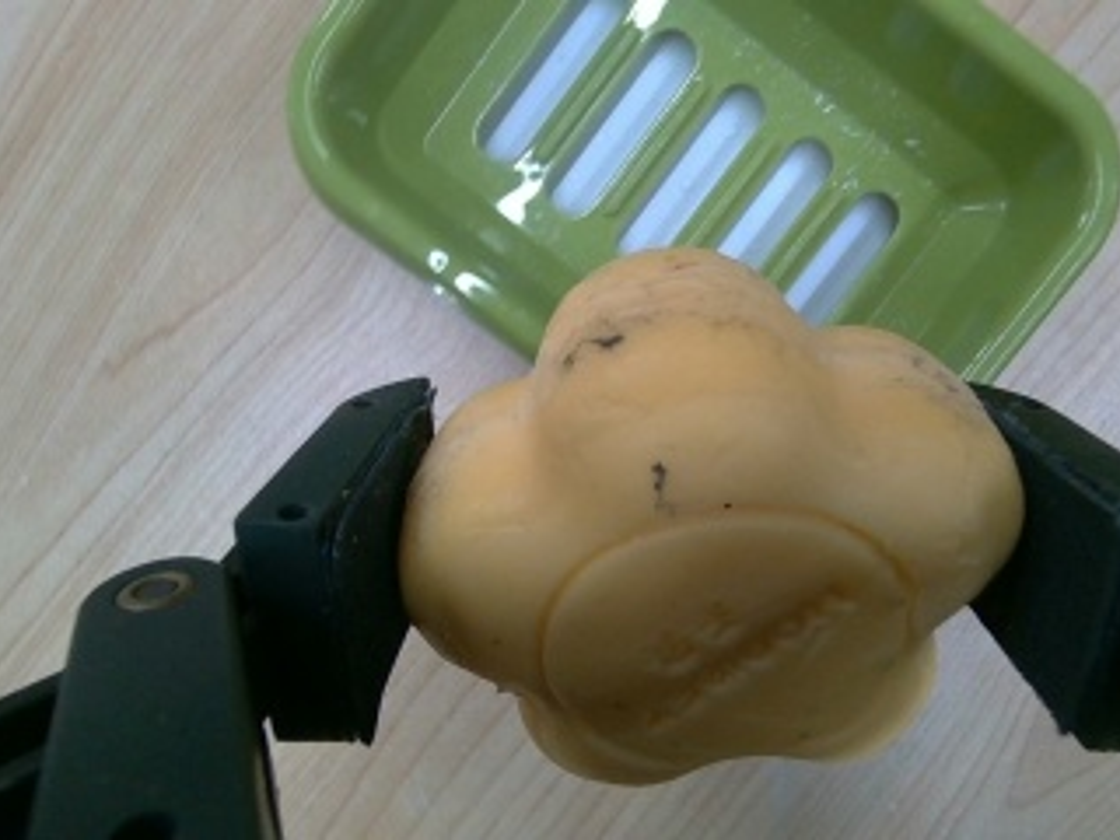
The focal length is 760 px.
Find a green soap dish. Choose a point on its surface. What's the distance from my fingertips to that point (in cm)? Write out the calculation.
Where the fingertips would meet: pixel (670, 470), depth ~ 11.4 cm
Green soap dish: pixel (859, 145), depth ~ 15.1 cm
Ahead = object depth - fingertip depth = 15.1 - 11.4 = 3.7 cm
Right of the fingertips ~ 4.1 cm
Down from the fingertips ~ -6.2 cm
Total distance = sqrt(ahead**2 + right**2 + down**2) = sqrt(3.7**2 + 4.1**2 + (-6.2)**2) = 8.3 cm
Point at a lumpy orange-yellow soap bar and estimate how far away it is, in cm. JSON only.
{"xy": [715, 509], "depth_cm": 6.0}
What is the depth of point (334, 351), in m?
0.169
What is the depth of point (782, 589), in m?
0.063
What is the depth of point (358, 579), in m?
0.068
